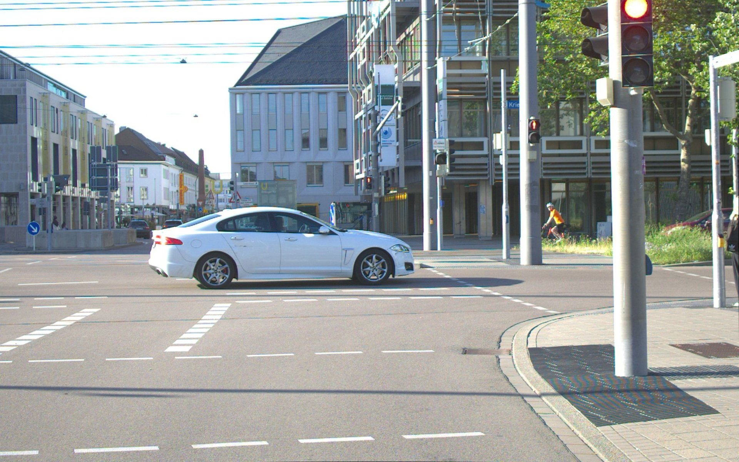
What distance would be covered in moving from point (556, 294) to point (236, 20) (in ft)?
58.7

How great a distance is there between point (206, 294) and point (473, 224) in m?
53.3

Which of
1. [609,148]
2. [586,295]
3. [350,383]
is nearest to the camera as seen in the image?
[350,383]

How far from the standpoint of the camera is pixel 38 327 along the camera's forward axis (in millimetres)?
16560

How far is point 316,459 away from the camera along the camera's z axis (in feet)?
26.2

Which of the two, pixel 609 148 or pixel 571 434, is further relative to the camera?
pixel 609 148

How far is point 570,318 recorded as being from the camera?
17.5 m

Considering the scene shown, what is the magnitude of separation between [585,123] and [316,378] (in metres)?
57.6

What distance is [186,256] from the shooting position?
77.1ft

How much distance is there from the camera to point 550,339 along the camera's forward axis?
14.7m

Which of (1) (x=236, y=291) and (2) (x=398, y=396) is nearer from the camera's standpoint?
(2) (x=398, y=396)

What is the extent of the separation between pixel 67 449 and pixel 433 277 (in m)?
17.8

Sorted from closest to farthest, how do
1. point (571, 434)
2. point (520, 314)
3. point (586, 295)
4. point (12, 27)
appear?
point (571, 434)
point (520, 314)
point (586, 295)
point (12, 27)

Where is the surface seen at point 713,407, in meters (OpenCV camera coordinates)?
(2.54, 1.31, 9.66)

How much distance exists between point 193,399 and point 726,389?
4.26m

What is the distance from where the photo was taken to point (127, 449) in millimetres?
8286

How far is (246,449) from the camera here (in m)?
8.27

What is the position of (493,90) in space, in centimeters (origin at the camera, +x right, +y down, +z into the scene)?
(628, -670, 6565)

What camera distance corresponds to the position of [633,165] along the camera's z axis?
67.5m

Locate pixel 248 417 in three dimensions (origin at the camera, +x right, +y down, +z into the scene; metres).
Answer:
(-0.85, 1.36, 9.43)

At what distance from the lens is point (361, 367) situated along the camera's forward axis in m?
12.3

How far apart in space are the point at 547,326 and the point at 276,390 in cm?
610

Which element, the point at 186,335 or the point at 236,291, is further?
the point at 236,291
